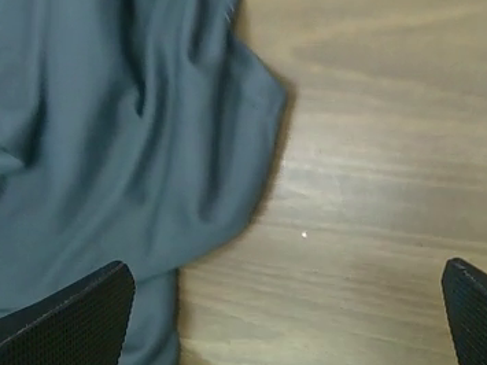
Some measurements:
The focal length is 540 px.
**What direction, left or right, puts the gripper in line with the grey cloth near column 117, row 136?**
left

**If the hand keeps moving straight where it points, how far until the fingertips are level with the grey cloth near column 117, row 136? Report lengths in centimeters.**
13.5 cm

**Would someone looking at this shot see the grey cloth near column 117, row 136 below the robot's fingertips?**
no

